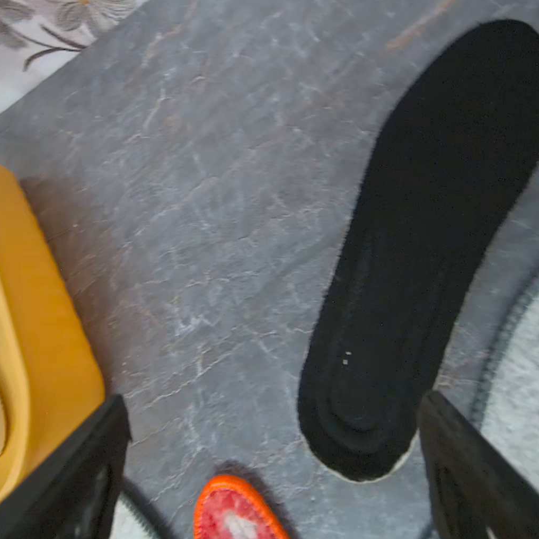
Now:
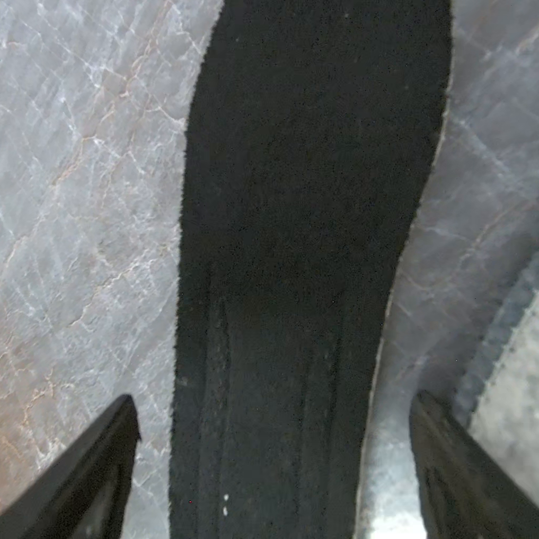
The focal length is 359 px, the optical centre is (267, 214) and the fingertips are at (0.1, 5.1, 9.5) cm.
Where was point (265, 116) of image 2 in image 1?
[433, 141]
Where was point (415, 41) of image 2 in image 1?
[528, 126]
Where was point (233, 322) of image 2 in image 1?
[379, 250]
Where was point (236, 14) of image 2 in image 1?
[424, 86]
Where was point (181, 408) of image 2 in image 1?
[332, 293]
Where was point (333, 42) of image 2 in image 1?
[484, 115]
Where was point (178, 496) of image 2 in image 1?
[315, 349]
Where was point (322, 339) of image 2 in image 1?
[438, 266]
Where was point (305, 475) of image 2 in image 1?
[409, 340]
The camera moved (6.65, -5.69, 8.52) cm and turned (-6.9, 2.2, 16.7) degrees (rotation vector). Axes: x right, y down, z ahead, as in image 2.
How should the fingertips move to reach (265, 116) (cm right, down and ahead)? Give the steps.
Match in image 1: (433, 141)
Lens distortion: small
Without the rotation = (433, 141) rotated by (6.9, -2.2, -16.7) degrees = (388, 52)
Shift in x = 388 - 265 = 123 px
Pixels from centre = 388 - 267 = 121 px
Depth = (focal length * move right - pixels from centre * move ahead) / shift = (359 * 6.65 - 121 * 8.52) / 123 = (2387.35 - 1030.92) / 123 = 1356.43 / 123 = 11.0 cm
Right of the camera ~ 0.0 cm
Down from the camera ~ -2.8 cm
Offset = (right, down, depth) - fingertips = (0.0, -2.8, 11.0) - (0.1, 5.1, 9.5) = (-0.1, -7.9, 1.5) cm
Is that point where the fingertips would close? no
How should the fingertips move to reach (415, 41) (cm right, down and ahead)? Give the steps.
Match in image 1: (528, 126)
Lens distortion: small
Without the rotation = (528, 126) rotated by (6.9, -2.2, -16.7) degrees = (477, 10)
Shift in x = 477 - 415 = 62 px
Pixels from centre = 477 - 267 = 210 px
Depth = (focal length * move right - pixels from centre * move ahead) / shift = (359 * 6.65 - 210 * 8.52) / 62 = (2387.35 - 1789.2) / 62 = 598.15 / 62 = 9.6 cm
Right of the camera ~ 4.0 cm
Down from the camera ~ -4.4 cm
Offset = (right, down, depth) - fingertips = (4.0, -4.4, 9.6) - (0.1, 5.1, 9.5) = (3.9, -9.5, 0.1) cm
Is that point where the fingertips would close? no
